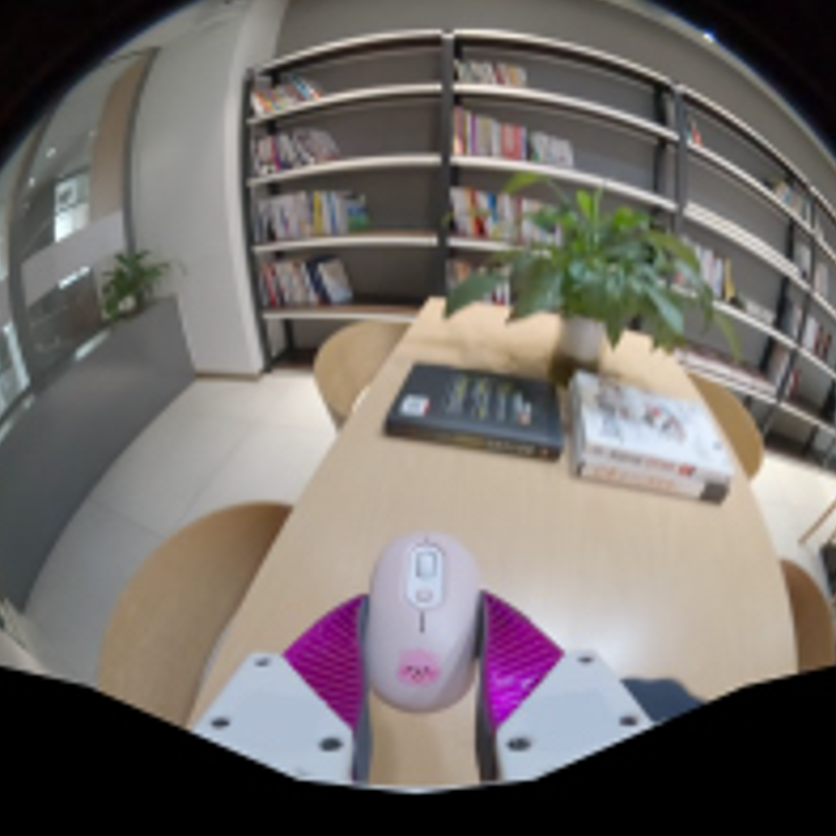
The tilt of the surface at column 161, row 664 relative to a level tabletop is 64°.
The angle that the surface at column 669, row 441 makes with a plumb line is 89°.
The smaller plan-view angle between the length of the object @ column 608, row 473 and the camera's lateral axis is 14°.
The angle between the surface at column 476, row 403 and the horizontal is 1°.
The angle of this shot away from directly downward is 55°.
